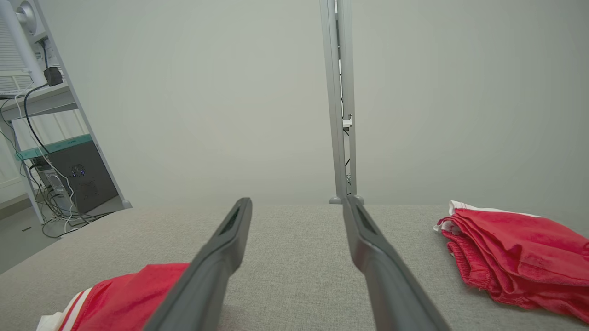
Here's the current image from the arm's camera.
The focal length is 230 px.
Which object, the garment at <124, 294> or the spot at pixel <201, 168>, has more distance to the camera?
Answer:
spot at pixel <201, 168>
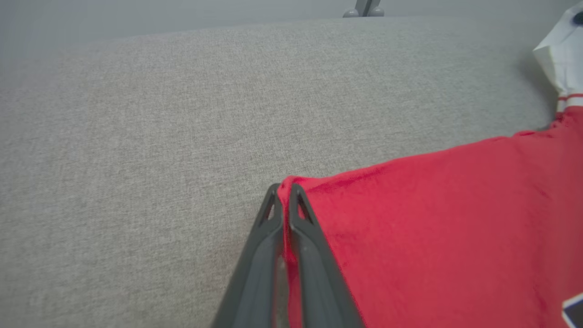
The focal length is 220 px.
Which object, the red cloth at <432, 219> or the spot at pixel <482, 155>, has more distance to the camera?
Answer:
spot at pixel <482, 155>
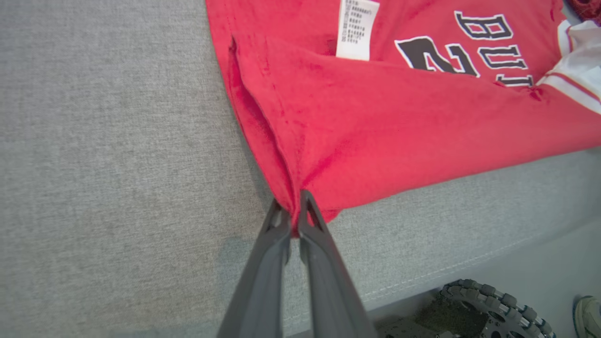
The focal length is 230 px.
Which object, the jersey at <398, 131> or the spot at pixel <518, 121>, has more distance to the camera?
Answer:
spot at pixel <518, 121>
